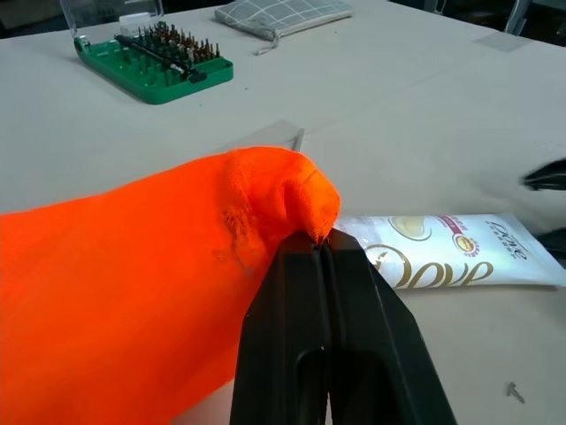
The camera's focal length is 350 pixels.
The spot at pixel [224, 220] and the spot at pixel [535, 306]: distance in cm?
16.7 cm
Say the depth of the spot at pixel [224, 220]. (Unit: cm)
11.0 cm
At what distance from the camera does the spot at pixel [552, 172] appear in cm?
19.2 cm
